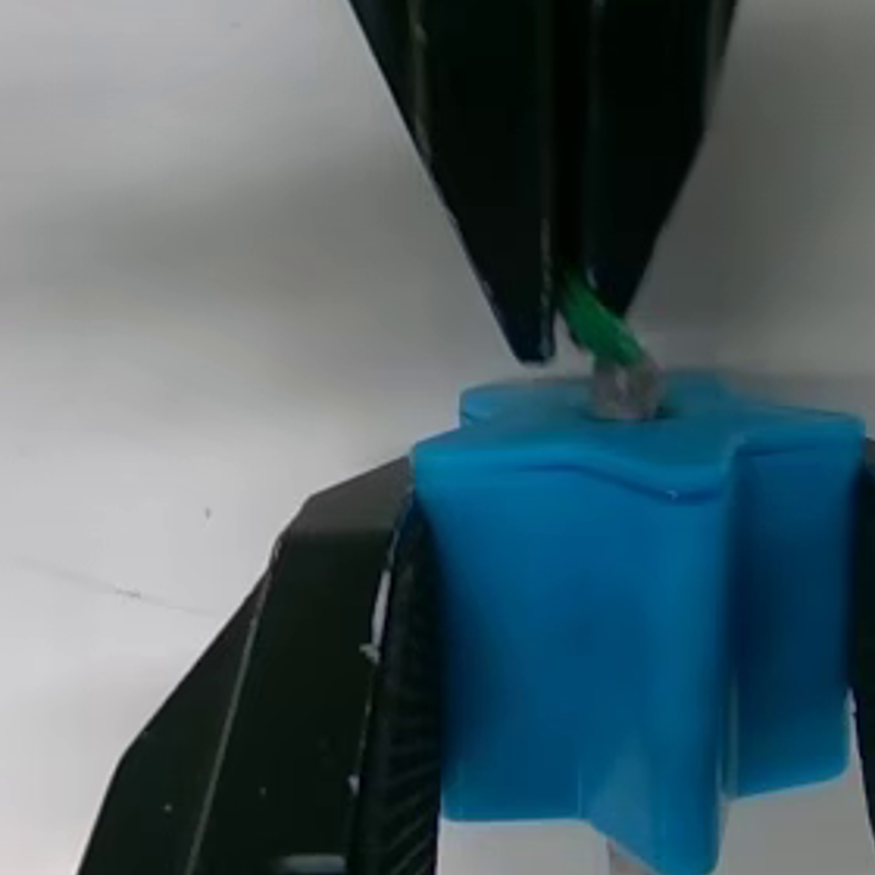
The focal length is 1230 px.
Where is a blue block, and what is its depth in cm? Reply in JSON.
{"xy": [632, 610], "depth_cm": 7.9}
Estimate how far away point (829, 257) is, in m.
0.105
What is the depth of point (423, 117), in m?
0.073
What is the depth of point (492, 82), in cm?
7.2
